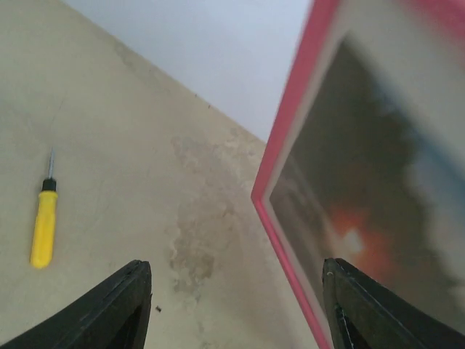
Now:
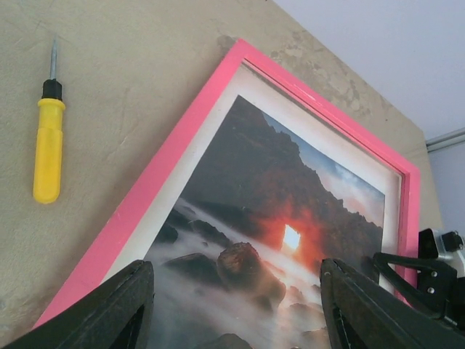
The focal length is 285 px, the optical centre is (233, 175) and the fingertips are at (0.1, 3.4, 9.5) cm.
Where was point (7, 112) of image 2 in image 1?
[15, 202]
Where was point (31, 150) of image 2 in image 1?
[31, 229]
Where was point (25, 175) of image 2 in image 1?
[25, 248]
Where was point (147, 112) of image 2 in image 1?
[116, 197]
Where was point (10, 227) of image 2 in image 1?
[12, 287]
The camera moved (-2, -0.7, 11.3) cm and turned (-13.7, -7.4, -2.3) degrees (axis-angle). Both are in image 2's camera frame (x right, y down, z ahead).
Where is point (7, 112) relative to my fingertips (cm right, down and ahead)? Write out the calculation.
Same point in image 1: (15, 202)
Lens distortion: small
With the camera's turn undone = (15, 202) rotated by (13.7, 7.4, 2.3) degrees = (67, 127)
Parallax in x = 67 - 7 = 60 px
Pixels from centre = 67 - 233 = -166 px
Depth = (focal length · move right - pixels from centre · move ahead) / parallax = (285 · (-2) - (-166) · 11.3) / 60 = (-570 - (-1875.8)) / 60 = 1305.8 / 60 = 21.8 cm
Right of the camera ≈ -17.6 cm
Down from the camera ≈ -4.9 cm
Offset = (right, down, depth) - fingertips = (-17.6, -4.9, 21.8) - (0.1, 3.4, 9.5) = (-17.7, -8.3, 12.3) cm
If I closed now, would that point be between the fingertips? no
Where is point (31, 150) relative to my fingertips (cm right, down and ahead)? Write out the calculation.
Same point in image 1: (31, 229)
Lens distortion: small
With the camera's turn undone = (31, 229) rotated by (13.7, 7.4, 2.3) degrees = (84, 152)
Parallax in x = 84 - 31 = 53 px
Pixels from centre = 84 - 233 = -149 px
Depth = (focal length · move right - pixels from centre · move ahead) / parallax = (285 · (-2) - (-149) · 11.3) / 53 = (-570 - (-1683.7)) / 53 = 1113.7 / 53 = 21.0 cm
Right of the camera ≈ -15.1 cm
Down from the camera ≈ -1.8 cm
Offset = (right, down, depth) - fingertips = (-15.1, -1.8, 21.0) - (0.1, 3.4, 9.5) = (-15.2, -5.2, 11.5) cm
If I closed now, would that point be between the fingertips? no
